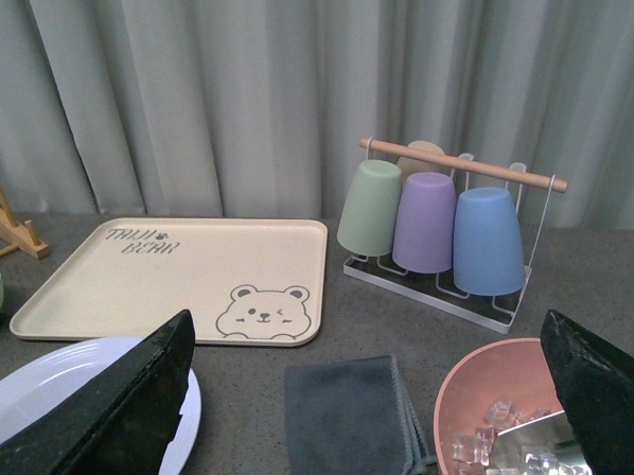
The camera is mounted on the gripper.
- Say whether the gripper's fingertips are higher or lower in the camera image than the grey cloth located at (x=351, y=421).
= higher
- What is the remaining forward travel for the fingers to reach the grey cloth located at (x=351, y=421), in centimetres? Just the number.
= 17.2
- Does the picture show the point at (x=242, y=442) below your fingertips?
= yes
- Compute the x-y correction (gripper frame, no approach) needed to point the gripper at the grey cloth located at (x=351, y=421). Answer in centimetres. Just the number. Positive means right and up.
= [1.6, -28.4]
